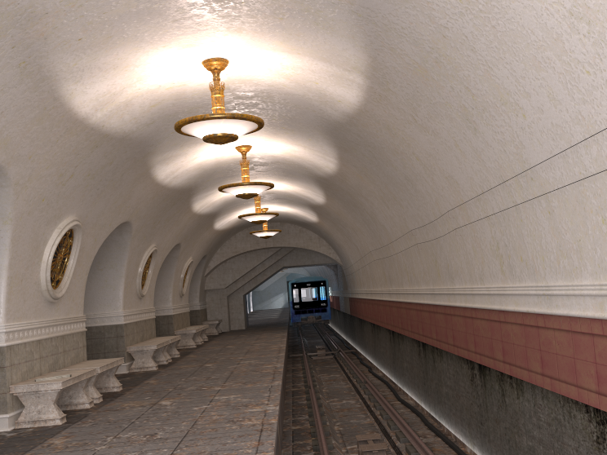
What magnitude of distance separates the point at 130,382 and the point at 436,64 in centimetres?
866

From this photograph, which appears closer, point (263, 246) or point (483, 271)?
point (483, 271)

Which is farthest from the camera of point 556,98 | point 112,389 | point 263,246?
point 263,246

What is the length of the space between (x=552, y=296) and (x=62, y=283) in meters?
7.23

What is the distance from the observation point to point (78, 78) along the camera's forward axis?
24.2 feet

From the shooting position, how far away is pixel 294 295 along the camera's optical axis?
39.3m

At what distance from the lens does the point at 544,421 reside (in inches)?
268

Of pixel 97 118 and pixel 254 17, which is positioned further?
pixel 97 118

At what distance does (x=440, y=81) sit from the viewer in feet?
21.0

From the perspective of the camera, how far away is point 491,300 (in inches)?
311

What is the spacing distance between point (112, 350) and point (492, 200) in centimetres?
972

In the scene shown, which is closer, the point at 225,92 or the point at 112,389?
the point at 225,92

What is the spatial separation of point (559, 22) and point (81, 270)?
9092 millimetres

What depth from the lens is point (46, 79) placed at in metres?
6.97

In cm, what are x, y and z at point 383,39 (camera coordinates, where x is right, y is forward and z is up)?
(72, 644, 168)

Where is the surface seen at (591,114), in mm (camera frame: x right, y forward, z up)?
(1819, 4496, 713)

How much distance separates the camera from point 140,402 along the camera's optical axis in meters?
10.00

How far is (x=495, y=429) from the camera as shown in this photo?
28.1ft

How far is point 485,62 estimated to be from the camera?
5.42 meters

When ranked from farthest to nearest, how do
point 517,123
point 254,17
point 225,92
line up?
point 225,92 → point 254,17 → point 517,123

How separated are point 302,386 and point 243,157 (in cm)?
727

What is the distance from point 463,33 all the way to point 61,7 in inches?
128

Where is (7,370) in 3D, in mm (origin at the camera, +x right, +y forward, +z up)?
(-3463, 8625, -1679)
